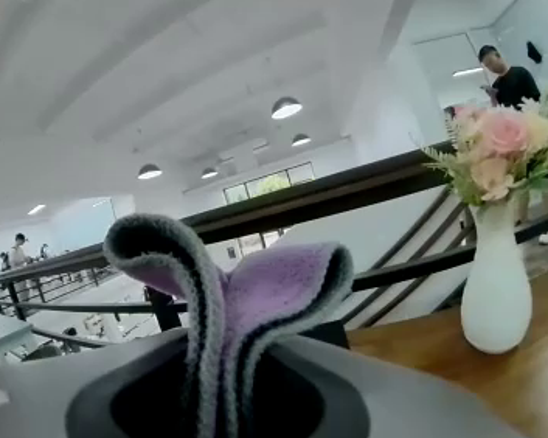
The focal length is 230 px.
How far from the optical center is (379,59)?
9.406ft

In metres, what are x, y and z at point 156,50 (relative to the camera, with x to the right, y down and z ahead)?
(-1.956, -3.020, 3.249)

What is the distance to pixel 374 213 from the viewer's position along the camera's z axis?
203.3 centimetres

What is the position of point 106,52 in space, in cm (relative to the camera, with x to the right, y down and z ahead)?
(-268.8, -287.1, 278.6)

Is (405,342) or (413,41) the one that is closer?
(405,342)

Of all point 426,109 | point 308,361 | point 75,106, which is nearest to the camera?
point 308,361

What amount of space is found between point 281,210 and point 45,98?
18.169ft

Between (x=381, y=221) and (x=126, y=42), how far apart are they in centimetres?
446.8

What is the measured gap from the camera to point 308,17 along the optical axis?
347.4 cm

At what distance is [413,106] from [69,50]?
16.964 ft

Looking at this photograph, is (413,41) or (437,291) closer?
(437,291)

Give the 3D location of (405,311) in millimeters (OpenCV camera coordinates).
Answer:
(1135, 768, 1870)

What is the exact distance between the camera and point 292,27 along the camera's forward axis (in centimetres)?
363.4

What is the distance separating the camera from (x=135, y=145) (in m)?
5.665

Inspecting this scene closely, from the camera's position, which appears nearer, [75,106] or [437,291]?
[437,291]

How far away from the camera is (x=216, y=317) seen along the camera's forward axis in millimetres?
80

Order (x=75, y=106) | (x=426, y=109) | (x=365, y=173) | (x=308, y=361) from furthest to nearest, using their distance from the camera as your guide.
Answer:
(x=75, y=106) → (x=426, y=109) → (x=365, y=173) → (x=308, y=361)

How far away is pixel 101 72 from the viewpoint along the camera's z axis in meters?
3.140

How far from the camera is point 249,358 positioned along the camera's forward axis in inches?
3.06

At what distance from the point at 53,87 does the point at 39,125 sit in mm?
1397

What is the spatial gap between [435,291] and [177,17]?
4772mm

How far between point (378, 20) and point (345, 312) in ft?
10.243

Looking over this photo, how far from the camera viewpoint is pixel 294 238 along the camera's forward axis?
219.6 centimetres
